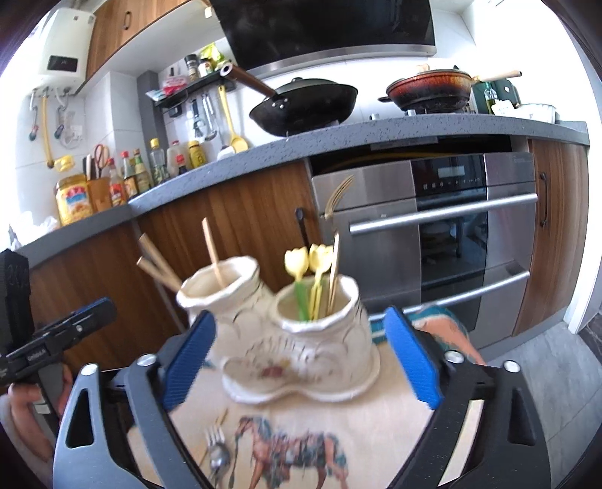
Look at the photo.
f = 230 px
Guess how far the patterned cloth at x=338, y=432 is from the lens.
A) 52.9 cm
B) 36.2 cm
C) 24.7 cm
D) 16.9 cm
D
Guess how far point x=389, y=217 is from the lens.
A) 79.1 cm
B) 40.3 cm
B
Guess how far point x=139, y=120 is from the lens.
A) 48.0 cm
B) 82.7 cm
B
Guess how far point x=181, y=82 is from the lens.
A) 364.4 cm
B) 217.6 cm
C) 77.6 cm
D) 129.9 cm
C
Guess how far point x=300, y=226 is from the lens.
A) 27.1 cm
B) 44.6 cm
B
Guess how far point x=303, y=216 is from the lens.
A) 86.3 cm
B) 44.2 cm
B
